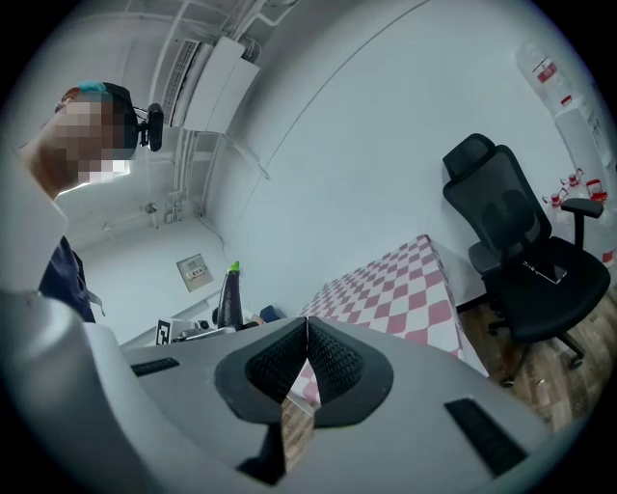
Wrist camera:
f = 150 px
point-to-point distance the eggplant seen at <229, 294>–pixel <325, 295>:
3 feet
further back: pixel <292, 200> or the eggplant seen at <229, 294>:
pixel <292, 200>
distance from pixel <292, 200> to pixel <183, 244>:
7 feet
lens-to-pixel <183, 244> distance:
7 feet
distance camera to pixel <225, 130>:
4 feet
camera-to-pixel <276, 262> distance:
6 feet
